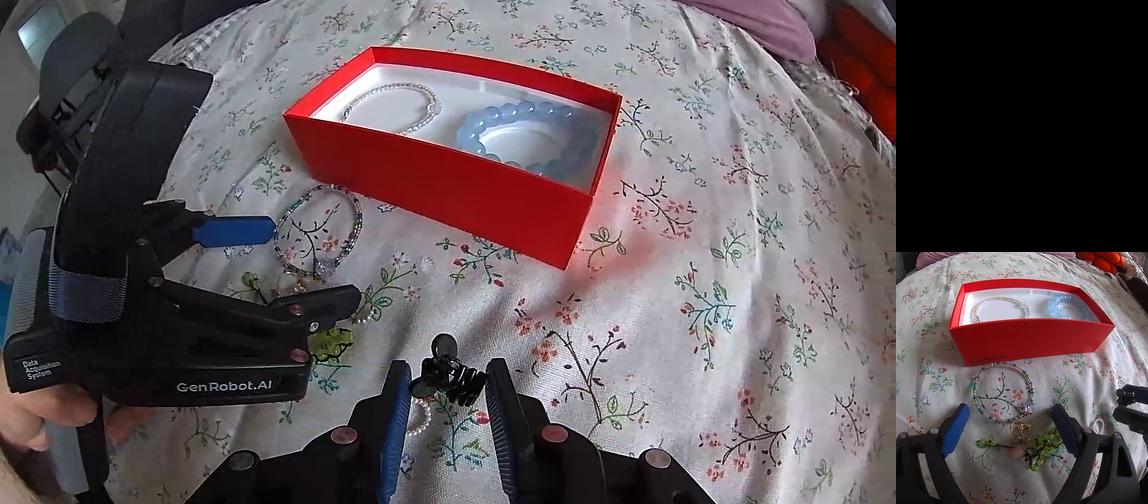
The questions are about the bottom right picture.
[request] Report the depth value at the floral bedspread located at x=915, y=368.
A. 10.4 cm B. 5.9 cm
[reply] A
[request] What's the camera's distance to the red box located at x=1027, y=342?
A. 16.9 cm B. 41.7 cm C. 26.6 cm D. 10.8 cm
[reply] D
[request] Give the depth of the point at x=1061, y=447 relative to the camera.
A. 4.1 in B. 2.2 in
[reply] A
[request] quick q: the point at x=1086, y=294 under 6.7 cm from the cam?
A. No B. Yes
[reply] A
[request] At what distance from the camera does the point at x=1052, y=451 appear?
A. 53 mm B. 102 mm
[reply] B
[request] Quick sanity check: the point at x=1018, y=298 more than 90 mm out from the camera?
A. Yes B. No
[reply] A
